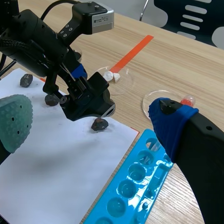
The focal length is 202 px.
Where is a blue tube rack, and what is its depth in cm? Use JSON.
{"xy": [140, 183], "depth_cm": 27.4}
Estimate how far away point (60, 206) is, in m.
0.26
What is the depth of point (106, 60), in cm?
48.7
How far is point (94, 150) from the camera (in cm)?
32.1
